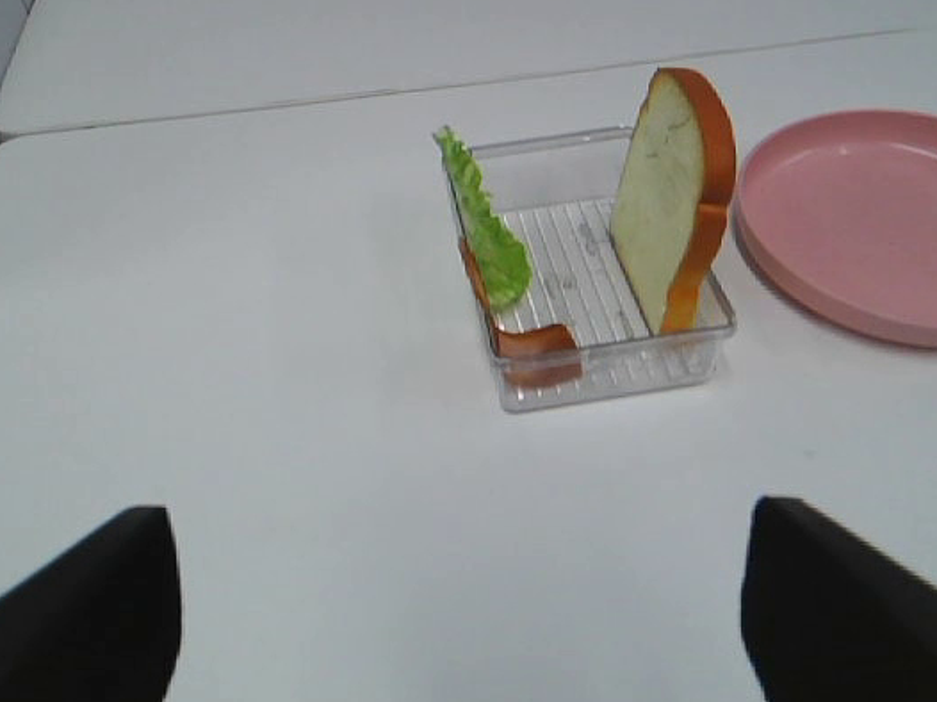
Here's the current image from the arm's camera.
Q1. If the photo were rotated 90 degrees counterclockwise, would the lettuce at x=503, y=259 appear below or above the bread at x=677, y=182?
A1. Below

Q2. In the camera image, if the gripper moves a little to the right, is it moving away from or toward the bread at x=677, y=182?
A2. Toward

